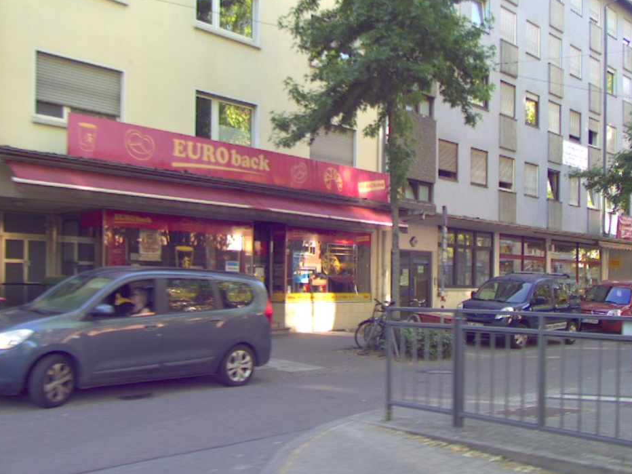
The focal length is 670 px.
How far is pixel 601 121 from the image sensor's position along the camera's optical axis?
32841mm

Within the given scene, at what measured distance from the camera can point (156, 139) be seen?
46.7 feet

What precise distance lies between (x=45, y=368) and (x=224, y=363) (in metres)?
2.68

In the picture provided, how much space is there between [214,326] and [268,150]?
7.96m

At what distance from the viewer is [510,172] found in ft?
87.7

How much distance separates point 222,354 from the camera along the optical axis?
939cm

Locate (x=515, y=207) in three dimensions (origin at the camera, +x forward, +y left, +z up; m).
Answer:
(26.67, -7.61, 1.05)

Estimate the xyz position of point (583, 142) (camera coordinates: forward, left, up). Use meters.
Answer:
(31.32, -11.88, 4.01)

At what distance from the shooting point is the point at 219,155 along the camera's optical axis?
15.4 metres

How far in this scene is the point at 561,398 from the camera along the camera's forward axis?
7840 mm

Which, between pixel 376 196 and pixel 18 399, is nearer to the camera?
pixel 18 399

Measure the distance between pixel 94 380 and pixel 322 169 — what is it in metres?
10.8

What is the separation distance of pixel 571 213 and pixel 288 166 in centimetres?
1772

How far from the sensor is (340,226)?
19386mm

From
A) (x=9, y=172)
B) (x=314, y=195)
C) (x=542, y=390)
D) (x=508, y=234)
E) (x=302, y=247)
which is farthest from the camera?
(x=508, y=234)

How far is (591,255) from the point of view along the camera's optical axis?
32.0m

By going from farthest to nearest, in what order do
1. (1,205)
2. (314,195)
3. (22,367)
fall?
(314,195) → (1,205) → (22,367)

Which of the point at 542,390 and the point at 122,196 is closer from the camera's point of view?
the point at 542,390

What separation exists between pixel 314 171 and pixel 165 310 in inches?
373

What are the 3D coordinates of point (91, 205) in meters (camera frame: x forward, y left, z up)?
(14.21, 4.83, 0.67)

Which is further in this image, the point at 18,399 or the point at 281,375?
the point at 281,375

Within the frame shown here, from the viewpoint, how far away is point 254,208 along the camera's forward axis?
1540 cm

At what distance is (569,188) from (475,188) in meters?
7.55
